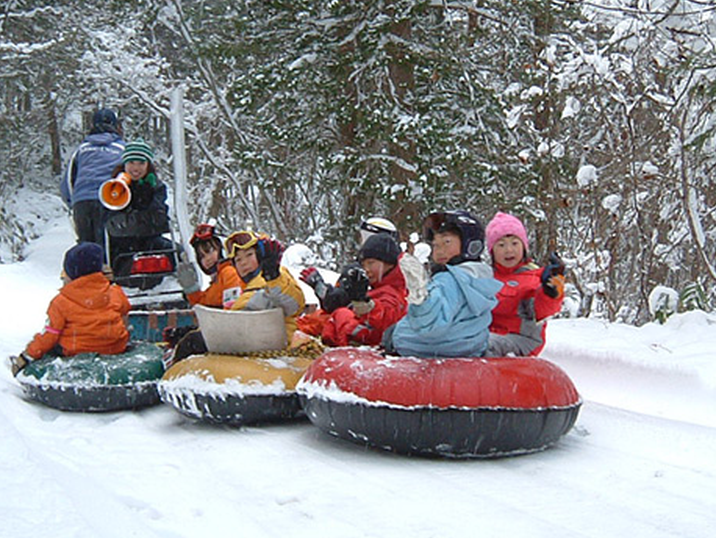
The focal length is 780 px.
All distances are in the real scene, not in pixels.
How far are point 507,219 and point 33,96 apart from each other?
26.9 meters

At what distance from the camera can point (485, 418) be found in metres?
3.99

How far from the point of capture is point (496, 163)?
1080 centimetres

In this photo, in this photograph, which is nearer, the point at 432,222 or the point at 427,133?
the point at 432,222

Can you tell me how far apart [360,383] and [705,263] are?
15.0 ft

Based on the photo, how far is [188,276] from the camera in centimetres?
656

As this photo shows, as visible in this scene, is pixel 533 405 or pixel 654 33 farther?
pixel 654 33

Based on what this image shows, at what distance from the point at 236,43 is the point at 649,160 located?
6.45 m

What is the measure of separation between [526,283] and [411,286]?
1.32 meters

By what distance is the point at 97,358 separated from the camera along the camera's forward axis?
541 cm

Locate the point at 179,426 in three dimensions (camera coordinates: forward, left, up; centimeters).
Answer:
(506, 114, -101)

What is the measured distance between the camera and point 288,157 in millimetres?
12853

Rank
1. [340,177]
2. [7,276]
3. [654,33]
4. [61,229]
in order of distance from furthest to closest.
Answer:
[61,229], [7,276], [340,177], [654,33]

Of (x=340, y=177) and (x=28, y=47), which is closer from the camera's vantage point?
(x=340, y=177)

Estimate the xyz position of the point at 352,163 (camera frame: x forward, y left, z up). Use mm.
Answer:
(11003, 67, 1477)

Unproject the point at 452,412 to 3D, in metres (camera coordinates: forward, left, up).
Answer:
(3.97, -0.49, -0.74)

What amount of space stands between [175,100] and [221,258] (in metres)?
10.7

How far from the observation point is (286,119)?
12.0 metres

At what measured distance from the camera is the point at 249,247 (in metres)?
5.62

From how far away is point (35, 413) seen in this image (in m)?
5.19

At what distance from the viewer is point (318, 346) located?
17.6 feet

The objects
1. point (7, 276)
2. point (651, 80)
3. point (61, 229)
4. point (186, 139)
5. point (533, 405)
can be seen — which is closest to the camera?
point (533, 405)

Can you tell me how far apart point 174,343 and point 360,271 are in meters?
1.72
